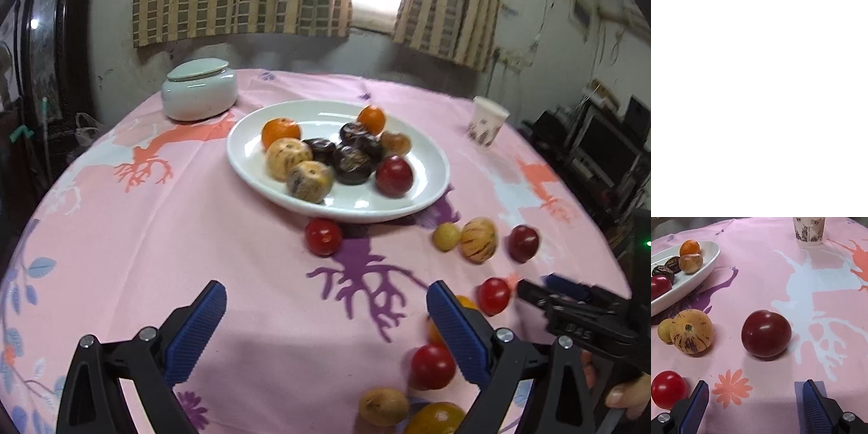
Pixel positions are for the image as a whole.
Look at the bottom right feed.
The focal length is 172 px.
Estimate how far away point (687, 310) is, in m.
0.15
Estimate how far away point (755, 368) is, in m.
0.14
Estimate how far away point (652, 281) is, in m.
0.19
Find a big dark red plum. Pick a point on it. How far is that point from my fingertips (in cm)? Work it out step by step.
Where the fingertips would meet: at (758, 386), depth ≈ 12.9 cm
Big dark red plum: at (766, 334), depth ≈ 12.7 cm
Ahead = object depth − fingertip depth = 12.7 − 12.9 = -0.2 cm
Right of the fingertips ≈ 0.6 cm
Down from the fingertips ≈ -4.0 cm
Straight-line distance = √(ahead² + right² + down²) = √((-0.2)² + 0.6² + (-4.0)²) = 4.0 cm
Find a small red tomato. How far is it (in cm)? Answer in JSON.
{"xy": [668, 388], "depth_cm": 11.4}
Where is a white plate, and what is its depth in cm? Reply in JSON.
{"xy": [709, 252], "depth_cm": 28.1}
